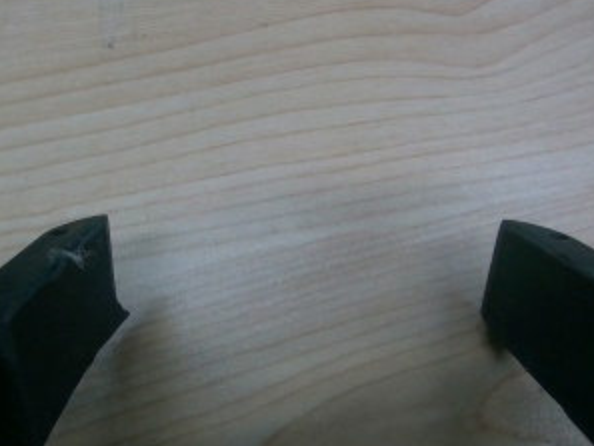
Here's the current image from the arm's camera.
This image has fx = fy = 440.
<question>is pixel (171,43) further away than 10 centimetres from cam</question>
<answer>Yes</answer>
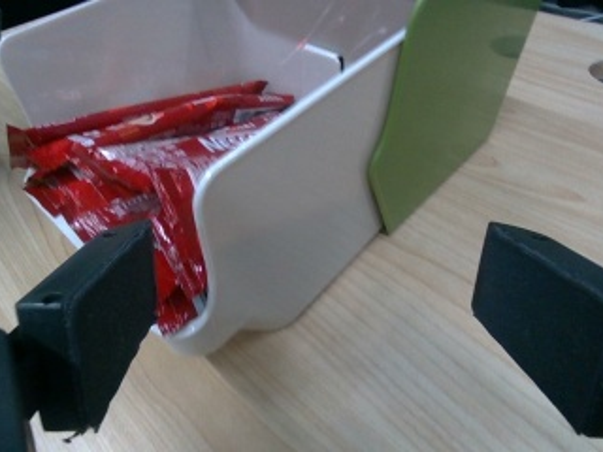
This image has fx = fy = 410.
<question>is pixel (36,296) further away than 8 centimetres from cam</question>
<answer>No</answer>
